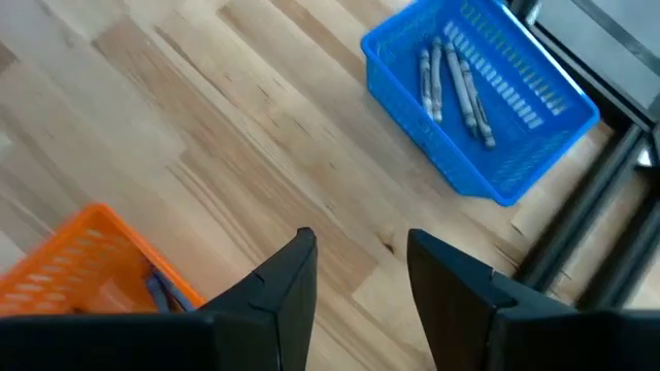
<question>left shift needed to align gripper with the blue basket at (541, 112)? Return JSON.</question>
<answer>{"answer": false}</answer>
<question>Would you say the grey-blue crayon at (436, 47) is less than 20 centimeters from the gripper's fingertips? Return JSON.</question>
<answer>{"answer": false}</answer>
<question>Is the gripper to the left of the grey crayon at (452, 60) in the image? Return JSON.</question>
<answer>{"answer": true}</answer>
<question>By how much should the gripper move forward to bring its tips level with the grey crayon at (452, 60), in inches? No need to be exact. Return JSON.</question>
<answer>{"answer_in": 8}</answer>
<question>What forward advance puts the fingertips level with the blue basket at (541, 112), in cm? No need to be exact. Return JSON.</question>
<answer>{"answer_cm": 18}</answer>
